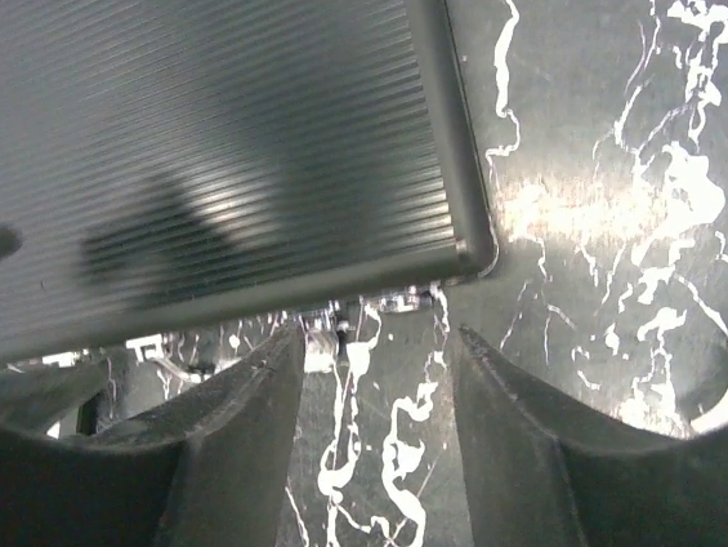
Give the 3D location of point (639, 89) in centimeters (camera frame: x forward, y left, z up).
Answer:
(23.7, -13.3, 8.9)

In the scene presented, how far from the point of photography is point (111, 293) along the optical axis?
0.258 m

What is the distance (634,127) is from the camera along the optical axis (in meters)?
0.238

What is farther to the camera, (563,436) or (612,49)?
(612,49)

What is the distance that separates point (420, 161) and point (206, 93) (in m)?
0.108

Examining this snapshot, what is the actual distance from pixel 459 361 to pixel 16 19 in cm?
29.2

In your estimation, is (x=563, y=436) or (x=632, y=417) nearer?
(x=563, y=436)

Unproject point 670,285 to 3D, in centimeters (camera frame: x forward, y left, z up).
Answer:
(23.7, -14.8, -0.6)

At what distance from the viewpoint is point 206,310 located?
24.2 centimetres

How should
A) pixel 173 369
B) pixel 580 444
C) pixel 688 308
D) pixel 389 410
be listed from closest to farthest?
pixel 580 444, pixel 688 308, pixel 389 410, pixel 173 369

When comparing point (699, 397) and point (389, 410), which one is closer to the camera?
point (699, 397)

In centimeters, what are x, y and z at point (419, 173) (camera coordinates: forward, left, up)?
(20.6, -2.3, 4.1)

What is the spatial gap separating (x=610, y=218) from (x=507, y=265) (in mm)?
55

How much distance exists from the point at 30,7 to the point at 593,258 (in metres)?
0.315

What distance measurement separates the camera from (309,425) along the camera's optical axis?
11.80 inches

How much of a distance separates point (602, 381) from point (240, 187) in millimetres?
200

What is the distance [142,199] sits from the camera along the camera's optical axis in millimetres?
249

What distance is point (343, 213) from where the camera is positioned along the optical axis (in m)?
0.218

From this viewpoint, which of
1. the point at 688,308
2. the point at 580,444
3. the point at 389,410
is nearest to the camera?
the point at 580,444

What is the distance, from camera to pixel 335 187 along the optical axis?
21.8 centimetres

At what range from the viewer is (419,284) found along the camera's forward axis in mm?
215

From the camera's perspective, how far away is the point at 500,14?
25.5cm

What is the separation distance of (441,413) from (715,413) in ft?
0.432
